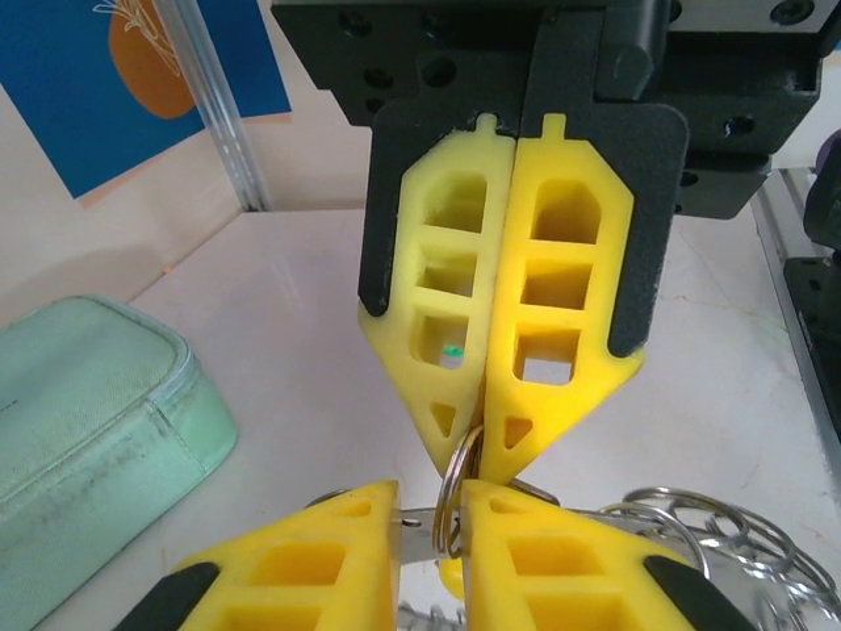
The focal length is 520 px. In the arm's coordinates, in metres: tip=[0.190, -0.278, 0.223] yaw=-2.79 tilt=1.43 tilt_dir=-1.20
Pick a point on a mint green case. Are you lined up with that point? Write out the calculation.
Mint green case: at (114, 423)
Spot straight below the gripper: (439, 534)
Error right in the picture ≈ -0.227 m
Error up in the picture ≈ 0.175 m
Picture right, in the arm's axes = (cos(yaw), sin(yaw)) = (cos(-2.79), sin(-2.79)) = (-0.939, -0.344)
Picture up, in the arm's axes = (-sin(yaw), cos(yaw)) = (0.344, -0.939)
Move = error right × picture right + error up × picture up = -0.227 × (-0.939, -0.344) + 0.175 × (0.344, -0.939) = (0.273, -0.086) m
Goal = tip + move = (0.190, -0.278) + (0.273, -0.086) = (0.463, -0.364) m
Distance to move = √(0.273² + (-0.086)²) = 0.286 m
Lined up (within 0.02 m)? 0.286 ≥ 0.02, so no
